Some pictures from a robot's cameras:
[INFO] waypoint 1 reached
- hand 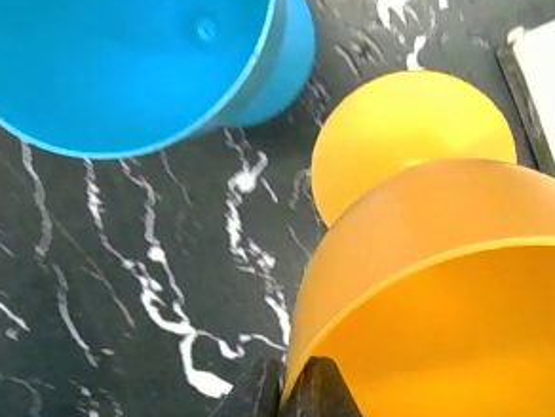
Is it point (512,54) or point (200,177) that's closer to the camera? point (512,54)
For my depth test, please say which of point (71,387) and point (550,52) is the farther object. point (71,387)
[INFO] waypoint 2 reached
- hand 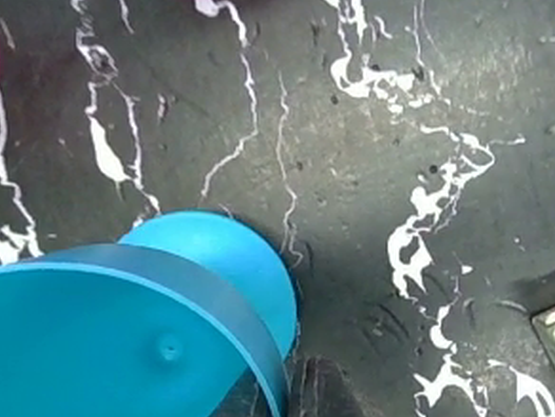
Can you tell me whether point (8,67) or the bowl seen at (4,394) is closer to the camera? the bowl seen at (4,394)
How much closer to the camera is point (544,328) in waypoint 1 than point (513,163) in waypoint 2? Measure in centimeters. 10.1cm
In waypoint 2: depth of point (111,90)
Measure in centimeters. 30.2cm
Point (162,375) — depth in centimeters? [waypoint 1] 37.5cm
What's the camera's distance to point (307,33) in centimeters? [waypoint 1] 33.6cm
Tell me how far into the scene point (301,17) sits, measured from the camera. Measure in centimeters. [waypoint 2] 29.1cm
